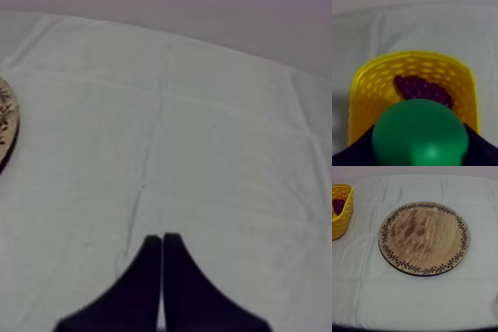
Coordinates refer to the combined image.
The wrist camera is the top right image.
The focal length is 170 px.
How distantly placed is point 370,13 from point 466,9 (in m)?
0.266

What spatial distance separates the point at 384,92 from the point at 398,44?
0.414 ft

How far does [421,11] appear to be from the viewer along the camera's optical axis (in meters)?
0.428

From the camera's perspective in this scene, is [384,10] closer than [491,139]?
No

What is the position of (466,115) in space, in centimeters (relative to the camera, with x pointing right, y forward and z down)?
(8.4, 27.0, 5.4)

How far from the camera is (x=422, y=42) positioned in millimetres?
401

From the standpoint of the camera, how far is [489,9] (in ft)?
1.381

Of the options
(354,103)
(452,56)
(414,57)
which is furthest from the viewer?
(452,56)

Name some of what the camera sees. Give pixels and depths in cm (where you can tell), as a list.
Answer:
- green pear [419, 133]
- basket [368, 88]: 30.4 cm

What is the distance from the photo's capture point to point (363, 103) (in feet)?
0.941

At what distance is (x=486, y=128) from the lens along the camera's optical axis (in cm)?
33.2

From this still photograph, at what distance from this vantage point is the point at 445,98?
0.326 metres

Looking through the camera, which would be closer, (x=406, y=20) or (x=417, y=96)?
(x=417, y=96)

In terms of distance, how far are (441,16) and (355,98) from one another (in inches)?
11.85

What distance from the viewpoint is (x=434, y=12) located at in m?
0.424

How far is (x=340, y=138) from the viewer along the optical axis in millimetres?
347

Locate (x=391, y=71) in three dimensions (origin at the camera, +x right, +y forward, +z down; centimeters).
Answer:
(-4.6, 32.2, -2.1)

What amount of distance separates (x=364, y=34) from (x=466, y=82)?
28.9cm
